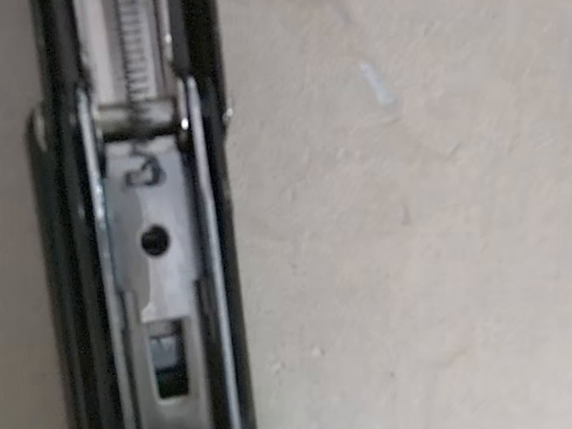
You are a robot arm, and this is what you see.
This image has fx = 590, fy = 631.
Input: Compute the depth difference, the surface at <564, 404> minus the surface at <265, 333>. Report lengths in cm. Use a full sentence.
Output: The surface at <564, 404> sits deeper in the scene than the surface at <265, 333>, by 2.3 cm.
Input: Compute the depth difference, the surface at <568, 71> minus the surface at <242, 69>. Report lengths in cm. Use a full sentence.
Output: The surface at <568, 71> sits deeper in the scene than the surface at <242, 69>, by 2.1 cm.
Input: Compute the depth difference, the surface at <528, 312> minus the surface at <14, 165>. Report lengths in cm. Use a full sentence.
Output: The surface at <528, 312> sits deeper in the scene than the surface at <14, 165>, by 3.4 cm.
Input: Depth of the surface at <302, 324> from the viewer (cm)? Use a full sentence.
Output: The surface at <302, 324> appears at a camera distance of 11.3 cm.
Input: The surface at <14, 165> is how far from the surface at <302, 324> (cm)? Use a full sentence.
Output: In the real scene, the surface at <302, 324> and the surface at <14, 165> are separated by 5.9 cm, point to point.
Input: Distance from the surface at <265, 333> to the surface at <528, 312> (cm)? Reply in plain English.
Output: Straight-line distance, the surface at <528, 312> to the surface at <265, 333>: 5.7 cm.
